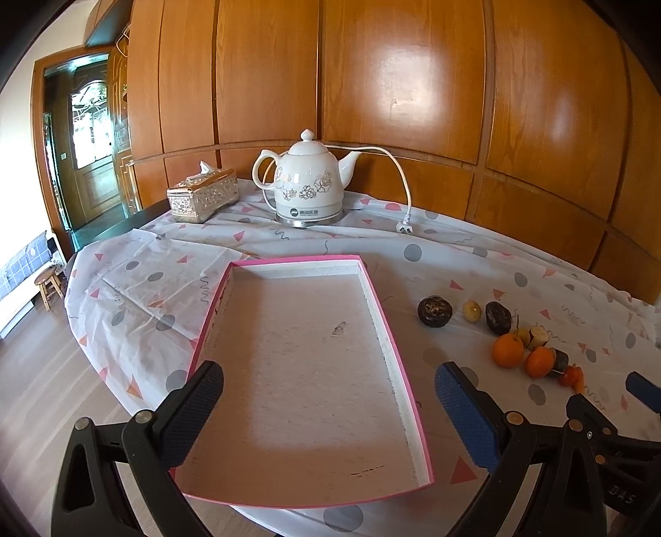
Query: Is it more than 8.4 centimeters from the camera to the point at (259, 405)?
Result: Yes.
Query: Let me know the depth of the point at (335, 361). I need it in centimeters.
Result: About 24.8 centimeters from the camera.
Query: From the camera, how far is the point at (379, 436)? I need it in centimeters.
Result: Maybe 18.3 centimeters.
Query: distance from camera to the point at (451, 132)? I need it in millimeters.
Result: 421 millimeters from the camera.
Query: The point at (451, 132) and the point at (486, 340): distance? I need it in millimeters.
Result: About 428 millimeters, straight-line.
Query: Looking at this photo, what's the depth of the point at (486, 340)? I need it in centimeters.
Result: About 27.1 centimeters.
